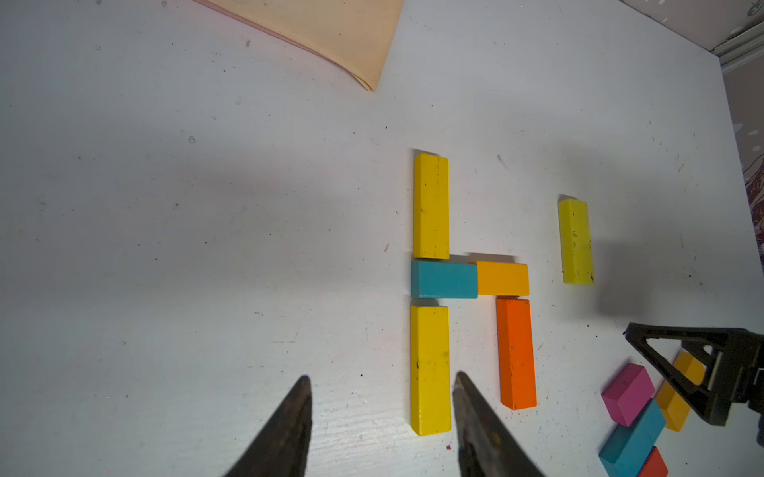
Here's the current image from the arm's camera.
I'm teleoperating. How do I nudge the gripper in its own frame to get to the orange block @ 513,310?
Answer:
12.6 cm right; 8.6 cm down; 13.2 cm forward.
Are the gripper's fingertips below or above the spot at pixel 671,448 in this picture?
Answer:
Above.
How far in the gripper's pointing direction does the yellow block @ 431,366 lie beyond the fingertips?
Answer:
Approximately 8.5 cm.
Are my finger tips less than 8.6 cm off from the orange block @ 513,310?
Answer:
No.
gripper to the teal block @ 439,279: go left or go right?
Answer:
Right.
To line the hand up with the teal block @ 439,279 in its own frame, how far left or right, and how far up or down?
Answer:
5.1 cm right; 4.8 cm down.
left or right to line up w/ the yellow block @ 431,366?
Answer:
Right.
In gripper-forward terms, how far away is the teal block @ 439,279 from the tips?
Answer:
Approximately 12.7 cm.
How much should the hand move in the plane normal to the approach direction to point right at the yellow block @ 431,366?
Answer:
4.1 cm right; 9.9 cm down.
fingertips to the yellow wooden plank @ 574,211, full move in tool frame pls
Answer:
21.8 cm right; 2.6 cm down; 21.6 cm forward.
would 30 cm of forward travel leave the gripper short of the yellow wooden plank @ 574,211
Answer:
No.
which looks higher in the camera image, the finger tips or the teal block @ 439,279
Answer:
The teal block @ 439,279.
